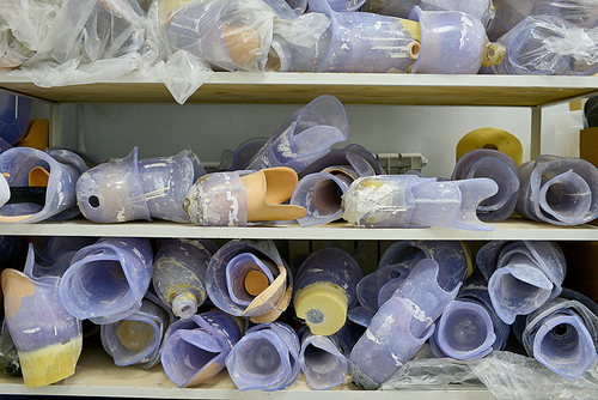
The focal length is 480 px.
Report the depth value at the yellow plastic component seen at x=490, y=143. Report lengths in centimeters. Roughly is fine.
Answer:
122 cm
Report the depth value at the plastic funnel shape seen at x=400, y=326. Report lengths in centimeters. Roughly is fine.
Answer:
94 cm
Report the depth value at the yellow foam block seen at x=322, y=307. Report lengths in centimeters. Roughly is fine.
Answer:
98 cm
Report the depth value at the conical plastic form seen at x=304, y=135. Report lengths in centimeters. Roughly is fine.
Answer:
97 cm
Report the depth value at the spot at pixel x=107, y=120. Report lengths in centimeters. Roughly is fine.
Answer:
139 cm
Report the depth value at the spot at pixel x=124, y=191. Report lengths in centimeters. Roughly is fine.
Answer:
95 cm
